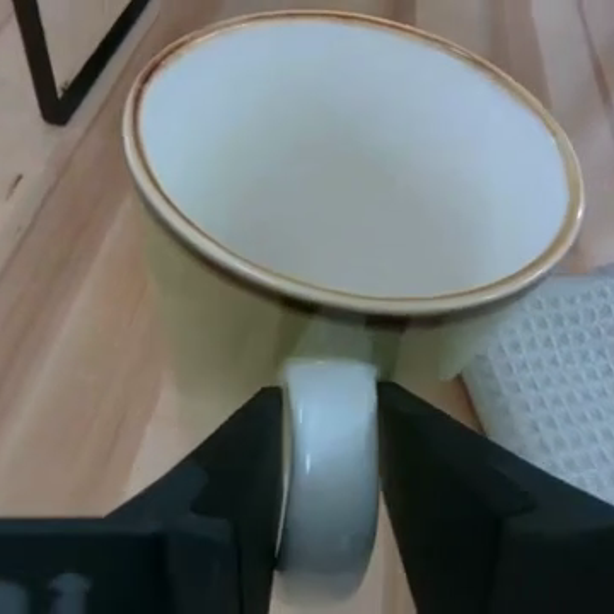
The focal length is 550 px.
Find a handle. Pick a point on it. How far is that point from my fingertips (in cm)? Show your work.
Where the fingertips would meet: at (326, 410), depth ≈ 11.0 cm
Handle: at (331, 503), depth ≈ 8.6 cm
Forward = object depth - fingertip depth = 8.6 - 11.0 = -2.4 cm
Right of the fingertips ≈ -0.1 cm
Down from the fingertips ≈ 1.1 cm
Distance = √(forward² + right² + down²) = √((-2.4)² + (-0.1)² + 1.1²) = 2.6 cm
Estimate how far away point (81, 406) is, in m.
0.195
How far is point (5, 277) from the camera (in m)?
0.222
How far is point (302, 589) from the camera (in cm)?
8.8
